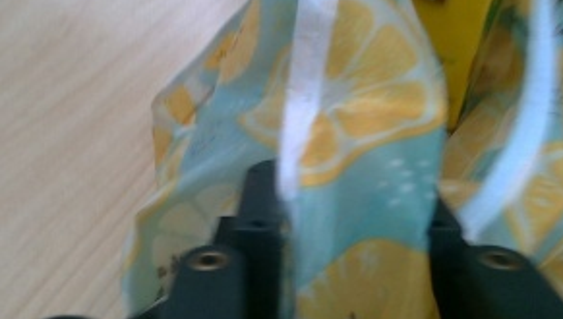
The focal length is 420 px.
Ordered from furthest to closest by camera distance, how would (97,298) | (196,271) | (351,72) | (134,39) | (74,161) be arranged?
(134,39) → (74,161) → (97,298) → (351,72) → (196,271)

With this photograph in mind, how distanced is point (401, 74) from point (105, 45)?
25.5 cm

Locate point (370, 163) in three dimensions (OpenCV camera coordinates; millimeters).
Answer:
(16, 1, 77)

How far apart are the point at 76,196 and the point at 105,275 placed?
0.172 feet

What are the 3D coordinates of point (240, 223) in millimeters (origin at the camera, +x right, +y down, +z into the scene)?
(-7, 11, 75)

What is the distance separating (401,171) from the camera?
0.252ft

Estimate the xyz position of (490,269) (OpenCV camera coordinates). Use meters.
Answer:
(0.032, 0.017, 0.064)

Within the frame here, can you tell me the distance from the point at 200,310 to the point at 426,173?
47 millimetres

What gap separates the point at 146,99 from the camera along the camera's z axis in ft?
0.837

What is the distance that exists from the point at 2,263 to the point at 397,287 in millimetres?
220

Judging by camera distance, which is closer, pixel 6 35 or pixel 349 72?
pixel 349 72

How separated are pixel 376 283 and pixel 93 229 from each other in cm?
18.2

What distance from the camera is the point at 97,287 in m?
0.199

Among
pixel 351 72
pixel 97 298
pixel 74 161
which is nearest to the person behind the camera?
pixel 351 72

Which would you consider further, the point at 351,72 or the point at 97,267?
the point at 97,267

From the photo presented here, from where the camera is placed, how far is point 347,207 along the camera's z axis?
77 mm

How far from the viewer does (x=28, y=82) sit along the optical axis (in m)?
0.284

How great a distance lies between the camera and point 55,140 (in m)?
0.252

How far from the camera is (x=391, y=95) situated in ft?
0.276

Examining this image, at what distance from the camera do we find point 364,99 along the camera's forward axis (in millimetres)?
85

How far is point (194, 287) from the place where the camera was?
0.063 metres

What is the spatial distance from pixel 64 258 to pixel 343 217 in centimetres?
18.5

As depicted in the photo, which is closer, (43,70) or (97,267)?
(97,267)
